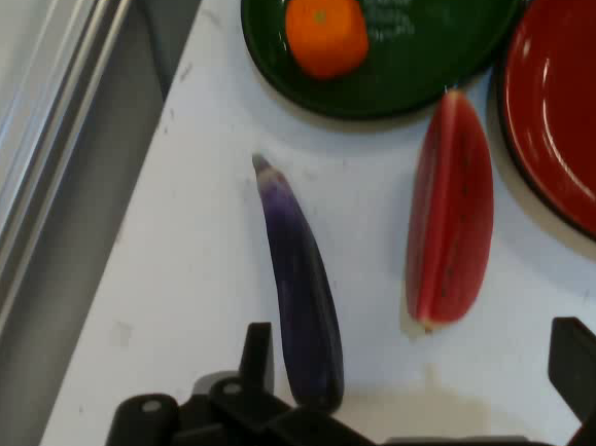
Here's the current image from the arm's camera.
farther from camera: the watermelon slice at pixel (452, 212) than the spot at pixel (105, 438)?
Answer:
Nope
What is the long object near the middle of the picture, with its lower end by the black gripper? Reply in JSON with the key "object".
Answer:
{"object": "eggplant"}
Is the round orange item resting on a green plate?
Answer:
Yes, it is.
What's the distance to the spot at pixel (501, 344) from the camera position? Roughly is fine. Write numbers in words.
Answer:
Forty-three centimetres
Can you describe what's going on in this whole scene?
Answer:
A black gripper hovers over a white surface where a dark purple eggplant and a red wedge-shaped item lie side by side. A green plate holding a round orange item is at the top, and part of a red plate shows at the upper right. Grey metallic edges run along the left side.
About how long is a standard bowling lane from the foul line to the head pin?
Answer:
It is about 60 feet, or roughly 18 metres, long.
